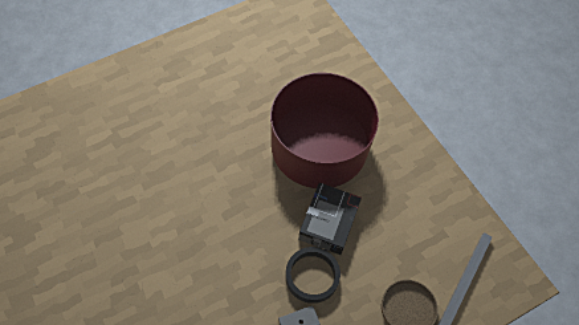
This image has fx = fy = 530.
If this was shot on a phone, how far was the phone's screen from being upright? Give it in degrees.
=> 61 degrees
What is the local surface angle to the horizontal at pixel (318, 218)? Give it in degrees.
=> 0 degrees
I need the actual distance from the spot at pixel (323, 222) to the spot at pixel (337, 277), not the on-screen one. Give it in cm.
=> 10.0 centimeters
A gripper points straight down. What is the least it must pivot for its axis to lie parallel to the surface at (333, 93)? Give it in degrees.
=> 1 degree
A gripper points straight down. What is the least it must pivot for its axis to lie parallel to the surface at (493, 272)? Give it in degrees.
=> 90 degrees
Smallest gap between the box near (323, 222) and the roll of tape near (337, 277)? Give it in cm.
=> 0.9 centimeters
